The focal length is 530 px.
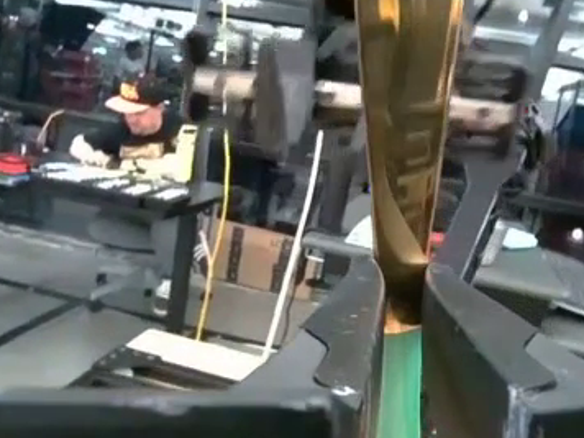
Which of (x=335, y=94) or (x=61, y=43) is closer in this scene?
(x=335, y=94)

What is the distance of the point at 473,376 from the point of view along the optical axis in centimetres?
6.6

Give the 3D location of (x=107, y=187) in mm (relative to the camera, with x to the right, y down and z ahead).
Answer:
(-667, -116, 1991)

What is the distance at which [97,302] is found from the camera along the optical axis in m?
2.821

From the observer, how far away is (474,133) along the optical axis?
281 millimetres

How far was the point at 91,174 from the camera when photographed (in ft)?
7.065

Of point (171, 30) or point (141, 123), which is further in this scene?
point (171, 30)

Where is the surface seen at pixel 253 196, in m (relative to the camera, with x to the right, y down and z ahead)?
(-0.239, -0.150, 3.454)

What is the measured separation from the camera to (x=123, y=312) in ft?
9.138

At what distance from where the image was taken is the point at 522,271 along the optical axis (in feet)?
3.140

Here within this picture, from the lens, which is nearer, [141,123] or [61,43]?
[141,123]

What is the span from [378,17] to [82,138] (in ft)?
8.419

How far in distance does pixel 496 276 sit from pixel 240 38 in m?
0.746

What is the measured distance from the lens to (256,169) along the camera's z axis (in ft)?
11.213

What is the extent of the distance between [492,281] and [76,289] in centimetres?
257.8

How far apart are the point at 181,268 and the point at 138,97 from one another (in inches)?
32.37

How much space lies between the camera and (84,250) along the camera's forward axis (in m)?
3.569
